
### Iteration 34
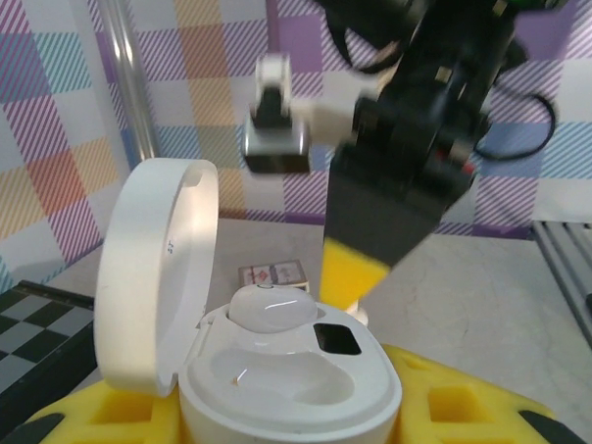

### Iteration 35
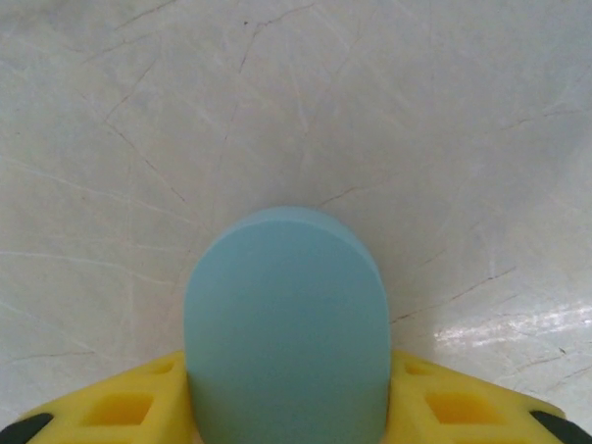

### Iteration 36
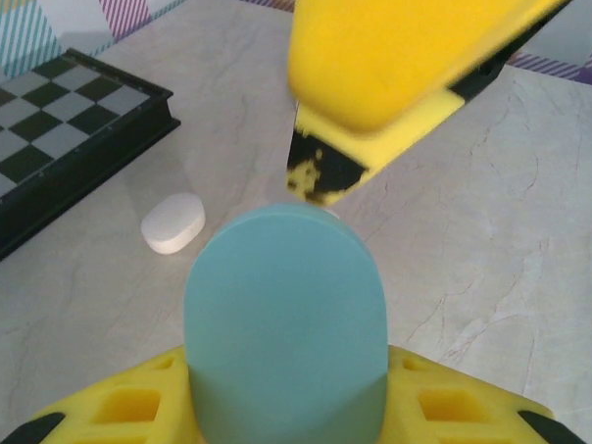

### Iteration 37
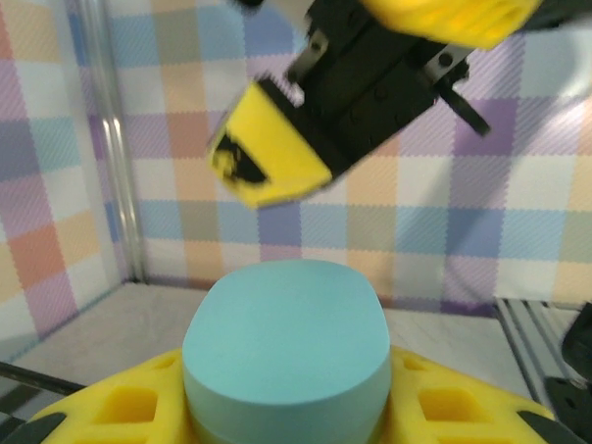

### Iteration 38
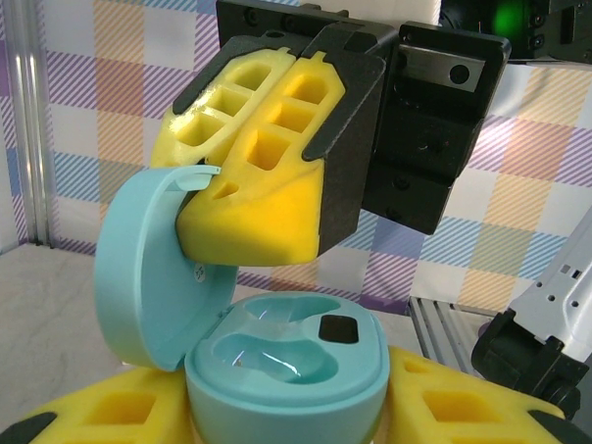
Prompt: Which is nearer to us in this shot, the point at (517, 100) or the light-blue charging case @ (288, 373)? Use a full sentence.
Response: Checking the point at (517, 100) against the light-blue charging case @ (288, 373), the one with less depth is the light-blue charging case @ (288, 373).

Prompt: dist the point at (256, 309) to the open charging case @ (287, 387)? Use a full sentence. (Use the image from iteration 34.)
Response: The distance separating the point at (256, 309) and the open charging case @ (287, 387) is roughly 2.3 centimeters.

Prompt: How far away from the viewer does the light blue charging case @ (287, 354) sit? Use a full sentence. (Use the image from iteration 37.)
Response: The light blue charging case @ (287, 354) is at a depth of 6.4 centimeters.

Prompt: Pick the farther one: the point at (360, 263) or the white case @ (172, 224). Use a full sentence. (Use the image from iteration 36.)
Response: For the point at (360, 263) versus the white case @ (172, 224), the deeper object is the white case @ (172, 224).

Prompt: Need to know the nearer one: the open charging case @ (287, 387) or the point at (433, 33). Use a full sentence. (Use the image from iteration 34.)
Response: Measured from the camera, the closer of the open charging case @ (287, 387) and the point at (433, 33) is the open charging case @ (287, 387).

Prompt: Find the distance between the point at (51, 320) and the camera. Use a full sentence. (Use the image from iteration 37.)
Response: The distance between the camera and the point at (51, 320) comes out to 65.6 centimeters.

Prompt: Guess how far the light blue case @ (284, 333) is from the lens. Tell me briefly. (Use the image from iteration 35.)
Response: The light blue case @ (284, 333) sits 7.0 centimeters from the camera.

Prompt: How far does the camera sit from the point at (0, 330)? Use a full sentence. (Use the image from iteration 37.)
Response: The point at (0, 330) has a depth from the camera of 56.9 centimeters.

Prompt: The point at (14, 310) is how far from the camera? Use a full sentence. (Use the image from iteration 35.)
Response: Judging by eye, the point at (14, 310) is 10.2 centimeters from the camera.

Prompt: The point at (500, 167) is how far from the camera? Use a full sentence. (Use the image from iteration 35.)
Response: Measured from the camera, the point at (500, 167) is 8.8 centimeters away.

